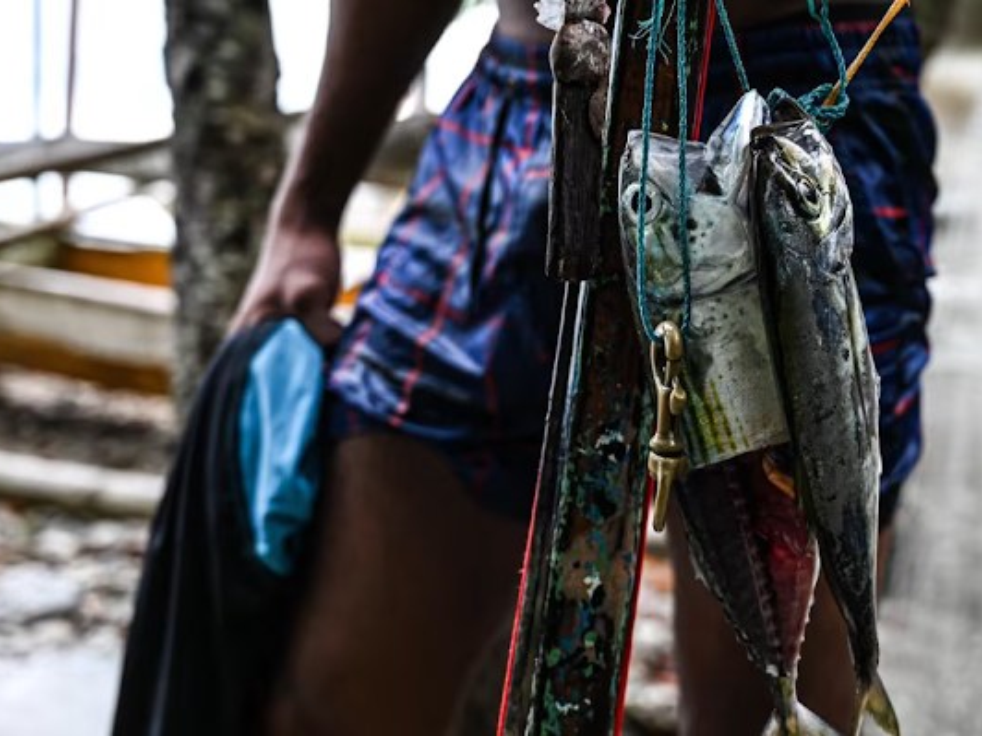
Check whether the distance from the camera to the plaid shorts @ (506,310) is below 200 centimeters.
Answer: yes
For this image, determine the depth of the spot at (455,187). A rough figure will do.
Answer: 134 centimeters
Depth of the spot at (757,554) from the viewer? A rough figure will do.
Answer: 97 centimeters
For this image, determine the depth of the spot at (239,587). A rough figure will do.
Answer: 137 centimeters
